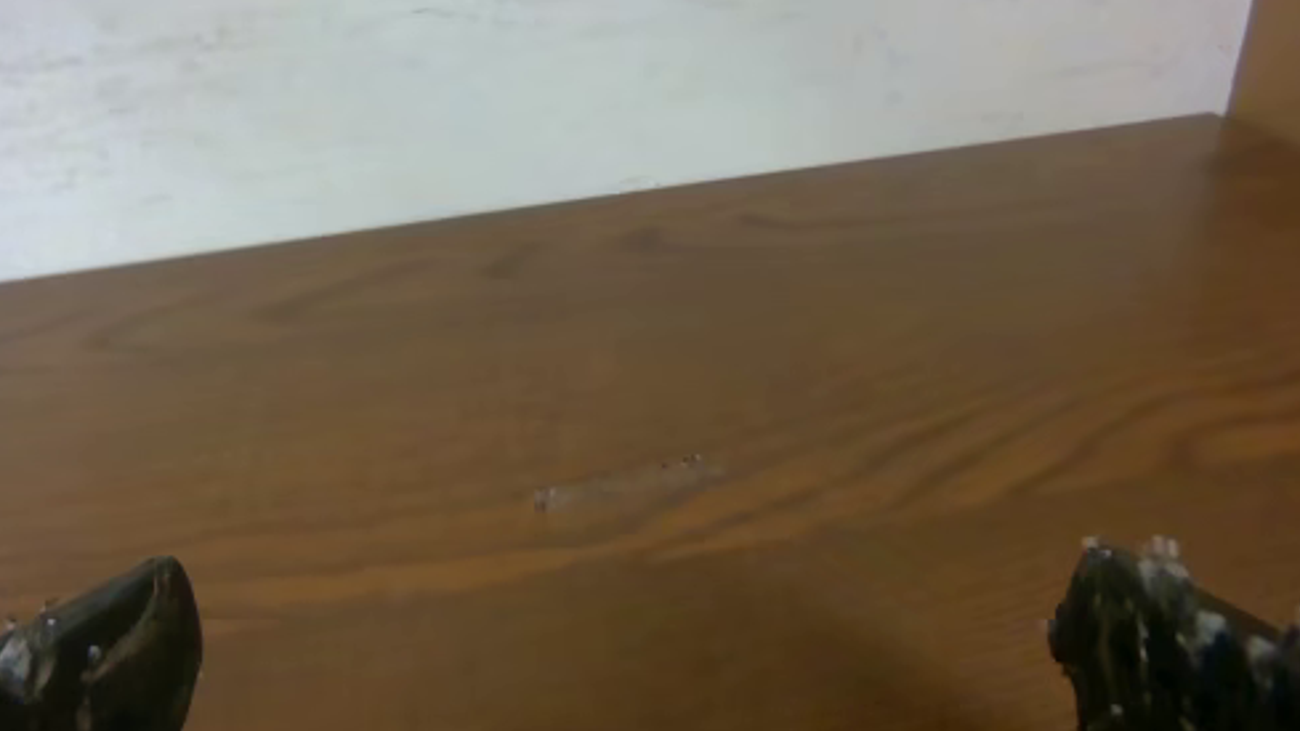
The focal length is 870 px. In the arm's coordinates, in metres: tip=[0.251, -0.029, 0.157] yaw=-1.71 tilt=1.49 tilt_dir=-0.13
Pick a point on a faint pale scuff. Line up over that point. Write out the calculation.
Faint pale scuff: pixel (626, 487)
Spot straight below the gripper: below the image
Error right in the image ≈ -0.012 m
Error up in the image ≈ 0.218 m
Image right, in the arm's axes = (cos(yaw), sin(yaw)) = (cos(-1.71), sin(-1.71)) = (-0.139, -0.990)
Image up, in the arm's axes = (-sin(yaw), cos(yaw)) = (0.990, -0.139)
Move = error right × image right + error up × image up = -0.012 × (-0.139, -0.990) + 0.218 × (0.990, -0.139) = (0.217, -0.018) m
Target = tip + move = (0.251, -0.029) + (0.217, -0.018) = (0.468, -0.047) m
Distance to move = √(0.217² + (-0.018)²) = 0.218 m
Lined up to begin with (within 0.02 m)? 0.218 ≥ 0.02, so no
